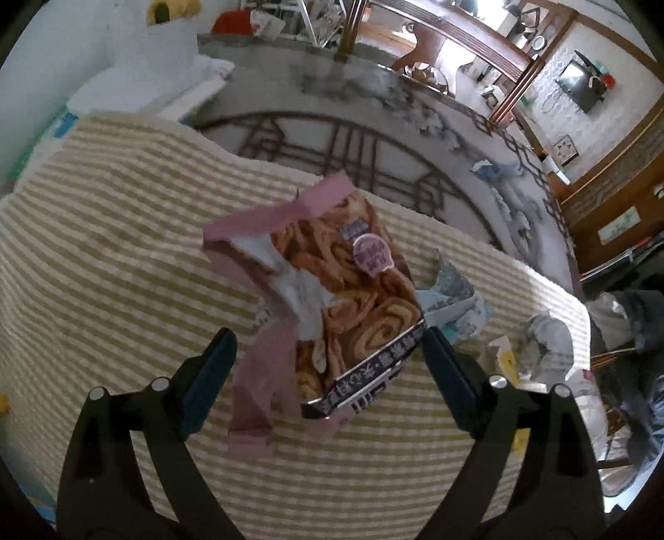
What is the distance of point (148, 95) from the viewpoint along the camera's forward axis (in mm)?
155

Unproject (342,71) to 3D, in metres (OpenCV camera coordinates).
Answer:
(0.018, -0.290, 0.314)

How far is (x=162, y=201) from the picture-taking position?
0.481 ft

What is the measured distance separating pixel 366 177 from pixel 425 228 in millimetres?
69

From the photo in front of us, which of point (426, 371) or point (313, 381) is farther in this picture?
point (426, 371)

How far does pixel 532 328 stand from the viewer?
0.170 meters

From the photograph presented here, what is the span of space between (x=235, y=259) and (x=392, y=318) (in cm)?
7.1

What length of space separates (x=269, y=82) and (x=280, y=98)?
0.044m

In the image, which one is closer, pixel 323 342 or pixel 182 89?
pixel 323 342

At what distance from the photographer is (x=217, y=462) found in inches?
4.14

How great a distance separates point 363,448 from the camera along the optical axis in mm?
131

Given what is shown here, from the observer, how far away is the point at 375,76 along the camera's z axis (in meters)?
0.333

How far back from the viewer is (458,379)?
0.246 feet

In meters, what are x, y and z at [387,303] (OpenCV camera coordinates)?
(0.025, 0.019, 0.108)

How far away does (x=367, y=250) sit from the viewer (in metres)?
0.113

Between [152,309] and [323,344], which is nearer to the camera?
[323,344]

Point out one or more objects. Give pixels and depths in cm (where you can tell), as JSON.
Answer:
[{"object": "crumpled blue wrapper", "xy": [452, 299], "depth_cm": 15.5}, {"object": "striped tablecloth", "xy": [103, 258]}, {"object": "torn pink snack box", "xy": [332, 283], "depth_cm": 10.7}]

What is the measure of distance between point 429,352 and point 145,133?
0.245m
